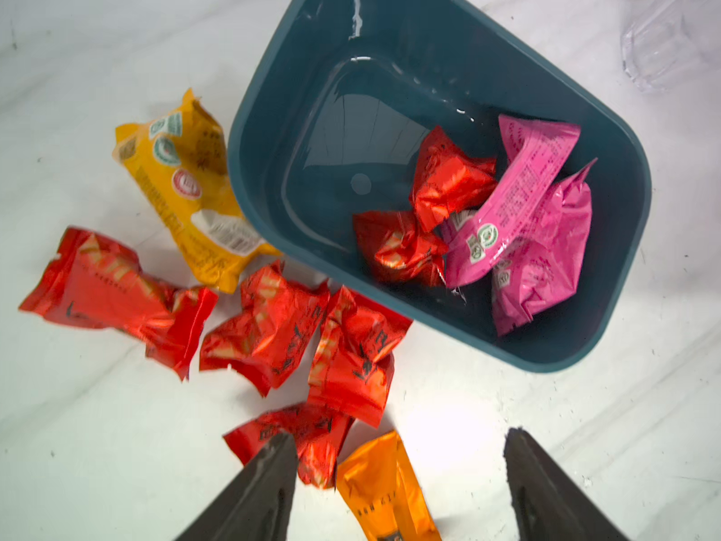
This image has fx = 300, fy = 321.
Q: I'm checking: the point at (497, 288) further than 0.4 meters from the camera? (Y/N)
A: N
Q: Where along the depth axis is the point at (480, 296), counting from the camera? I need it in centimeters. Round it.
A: around 24 centimeters
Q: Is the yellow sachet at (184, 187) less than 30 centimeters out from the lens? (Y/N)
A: Y
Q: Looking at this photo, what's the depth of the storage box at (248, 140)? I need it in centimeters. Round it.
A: around 16 centimeters
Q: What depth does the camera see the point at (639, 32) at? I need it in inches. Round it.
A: around 9 inches
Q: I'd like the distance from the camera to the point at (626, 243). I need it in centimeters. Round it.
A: around 19 centimeters
